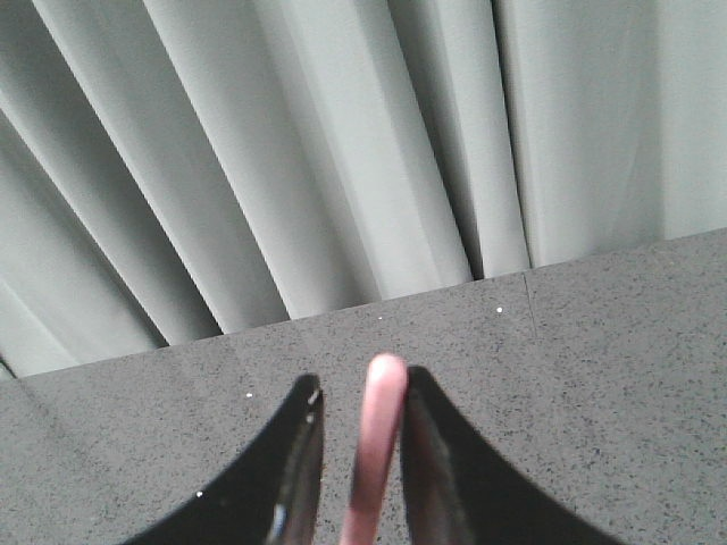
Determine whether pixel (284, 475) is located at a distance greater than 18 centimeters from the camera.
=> Nope.
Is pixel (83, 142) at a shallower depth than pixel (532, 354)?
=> Nope.
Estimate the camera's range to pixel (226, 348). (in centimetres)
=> 56.1
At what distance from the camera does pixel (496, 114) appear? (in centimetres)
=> 43.3
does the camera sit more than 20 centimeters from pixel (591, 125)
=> Yep.
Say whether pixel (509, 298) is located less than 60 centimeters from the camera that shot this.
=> Yep.
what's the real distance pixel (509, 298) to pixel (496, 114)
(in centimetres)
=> 15.2
